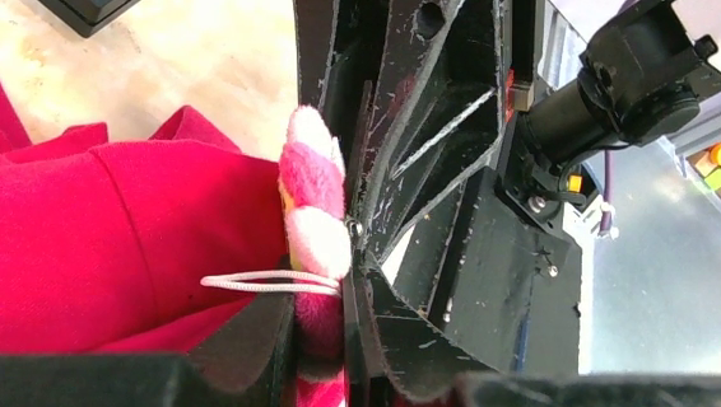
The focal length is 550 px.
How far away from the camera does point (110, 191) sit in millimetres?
132

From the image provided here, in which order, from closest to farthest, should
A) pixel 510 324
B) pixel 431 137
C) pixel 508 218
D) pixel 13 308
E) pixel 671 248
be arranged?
pixel 13 308, pixel 431 137, pixel 510 324, pixel 508 218, pixel 671 248

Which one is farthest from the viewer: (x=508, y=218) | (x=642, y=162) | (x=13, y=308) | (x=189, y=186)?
(x=642, y=162)

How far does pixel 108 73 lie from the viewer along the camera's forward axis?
24.9cm

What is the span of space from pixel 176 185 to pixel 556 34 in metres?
0.632

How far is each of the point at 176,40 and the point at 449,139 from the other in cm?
17.0

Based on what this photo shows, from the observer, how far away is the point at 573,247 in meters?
0.451

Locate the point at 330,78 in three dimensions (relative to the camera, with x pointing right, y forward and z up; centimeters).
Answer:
(-0.9, 16.1, 3.7)

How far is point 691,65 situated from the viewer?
370mm

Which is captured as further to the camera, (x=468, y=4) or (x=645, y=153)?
(x=645, y=153)

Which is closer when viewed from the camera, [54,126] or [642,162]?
[54,126]

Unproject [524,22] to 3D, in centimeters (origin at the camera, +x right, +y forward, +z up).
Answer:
(5.1, 17.5, 5.7)

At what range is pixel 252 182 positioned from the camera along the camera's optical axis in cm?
14.8

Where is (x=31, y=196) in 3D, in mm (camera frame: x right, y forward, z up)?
(-77, 124, 2)

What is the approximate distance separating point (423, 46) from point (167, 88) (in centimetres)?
16.8

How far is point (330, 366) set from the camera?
0.116 metres

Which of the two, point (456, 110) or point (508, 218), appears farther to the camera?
point (508, 218)

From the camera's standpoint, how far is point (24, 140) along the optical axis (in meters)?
0.197

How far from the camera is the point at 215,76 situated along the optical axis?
0.291m

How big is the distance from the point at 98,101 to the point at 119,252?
0.449 ft

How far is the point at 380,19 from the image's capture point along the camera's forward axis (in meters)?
0.161

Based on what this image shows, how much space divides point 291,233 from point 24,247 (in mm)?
62

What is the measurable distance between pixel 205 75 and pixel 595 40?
0.295m
